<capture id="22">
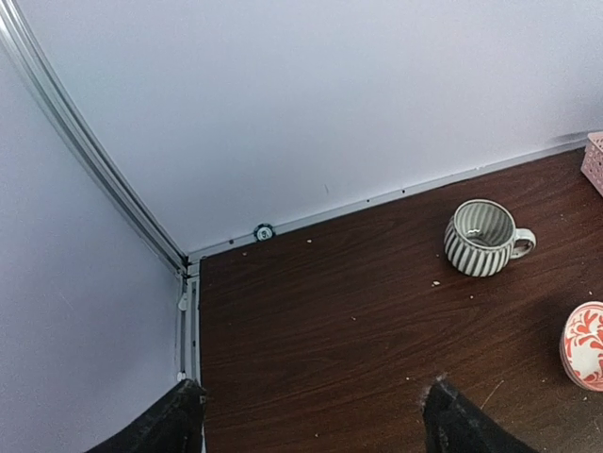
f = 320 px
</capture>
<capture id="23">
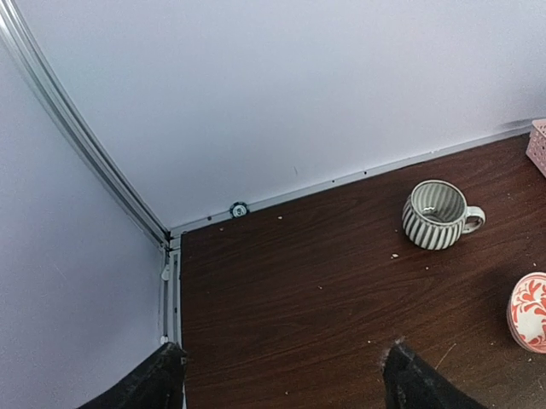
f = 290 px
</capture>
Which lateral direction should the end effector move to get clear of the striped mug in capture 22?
left

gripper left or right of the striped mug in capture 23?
left

